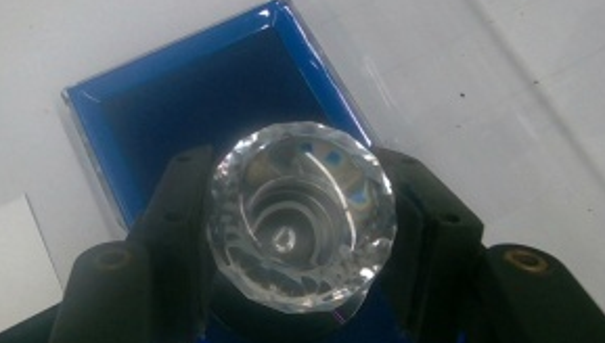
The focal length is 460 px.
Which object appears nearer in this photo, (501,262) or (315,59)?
(501,262)

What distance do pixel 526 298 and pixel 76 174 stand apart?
14.2 centimetres

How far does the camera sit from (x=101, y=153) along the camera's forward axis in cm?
14.2

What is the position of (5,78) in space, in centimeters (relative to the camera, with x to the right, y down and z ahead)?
(-11.1, -3.5, 15.9)

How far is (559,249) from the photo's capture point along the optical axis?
168mm

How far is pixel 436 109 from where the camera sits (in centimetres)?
17.7

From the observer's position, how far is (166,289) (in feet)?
0.245

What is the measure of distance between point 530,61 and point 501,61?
1.2 cm

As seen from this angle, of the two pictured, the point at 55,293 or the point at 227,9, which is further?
the point at 227,9

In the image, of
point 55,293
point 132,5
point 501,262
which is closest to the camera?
point 501,262

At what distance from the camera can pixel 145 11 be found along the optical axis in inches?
6.85

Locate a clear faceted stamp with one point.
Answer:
(300,216)

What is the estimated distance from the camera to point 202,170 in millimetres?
93

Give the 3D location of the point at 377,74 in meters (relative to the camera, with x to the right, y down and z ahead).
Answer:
(0.028, -0.037, 0.179)

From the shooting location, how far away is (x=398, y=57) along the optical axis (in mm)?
182

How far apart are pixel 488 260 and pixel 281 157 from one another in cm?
4.0

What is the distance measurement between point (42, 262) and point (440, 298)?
0.417 feet

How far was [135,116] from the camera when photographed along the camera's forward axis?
147mm
